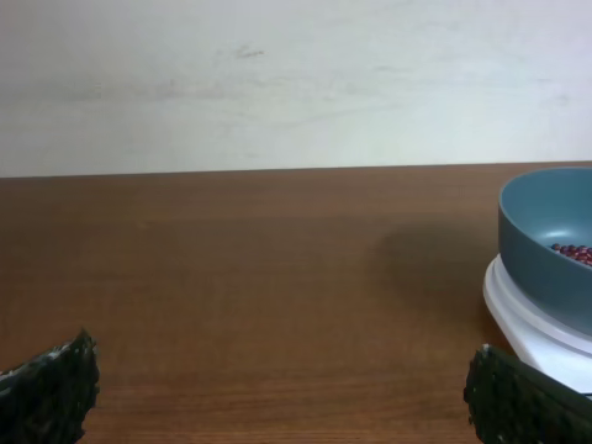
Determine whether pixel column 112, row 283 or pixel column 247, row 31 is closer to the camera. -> Pixel column 112, row 283
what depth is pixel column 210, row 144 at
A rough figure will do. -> 606mm
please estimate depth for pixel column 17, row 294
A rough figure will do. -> 381mm
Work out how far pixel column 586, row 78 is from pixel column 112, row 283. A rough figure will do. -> 670mm
